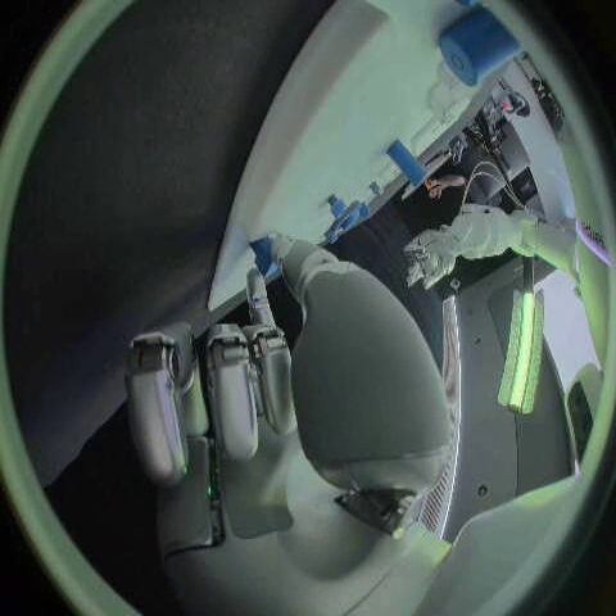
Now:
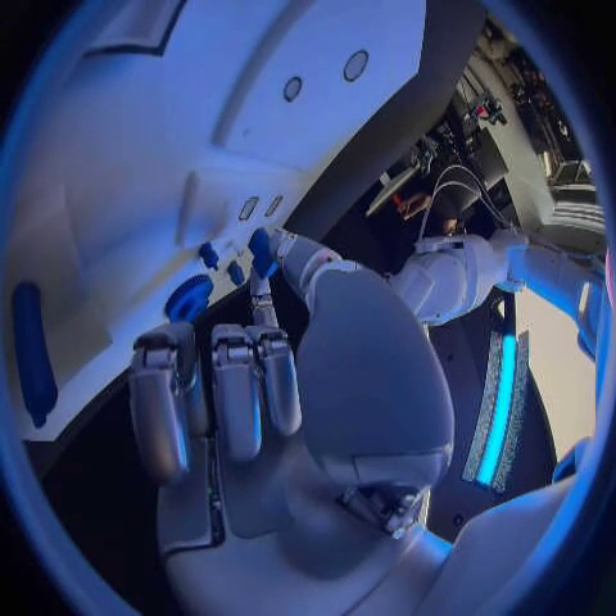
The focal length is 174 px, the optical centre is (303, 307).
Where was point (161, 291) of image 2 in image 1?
[356, 196]
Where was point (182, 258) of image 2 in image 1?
[374, 181]
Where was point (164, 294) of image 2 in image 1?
[354, 199]
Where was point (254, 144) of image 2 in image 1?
[419, 142]
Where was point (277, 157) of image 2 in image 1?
[417, 148]
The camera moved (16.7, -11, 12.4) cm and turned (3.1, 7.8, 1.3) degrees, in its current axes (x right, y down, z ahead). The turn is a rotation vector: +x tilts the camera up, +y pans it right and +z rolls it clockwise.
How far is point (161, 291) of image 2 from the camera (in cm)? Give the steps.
Match in image 1: (356, 196)
Lens distortion: too large to triangulate
Depth ≈ 12.1 cm
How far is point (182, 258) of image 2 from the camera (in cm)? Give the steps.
Match in image 1: (374, 181)
Lens distortion: too large to triangulate
Depth ≈ 11.6 cm
